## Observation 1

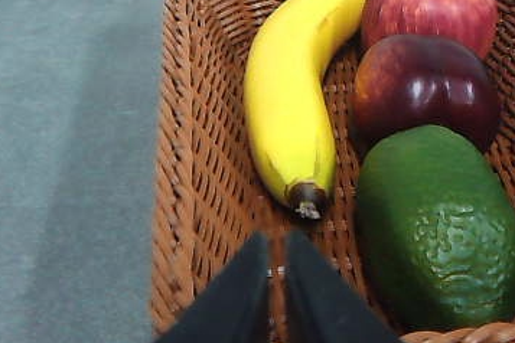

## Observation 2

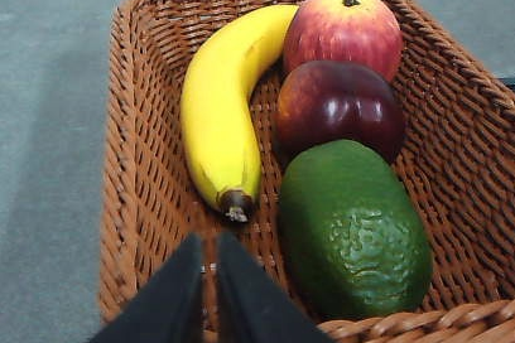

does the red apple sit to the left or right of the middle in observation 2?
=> right
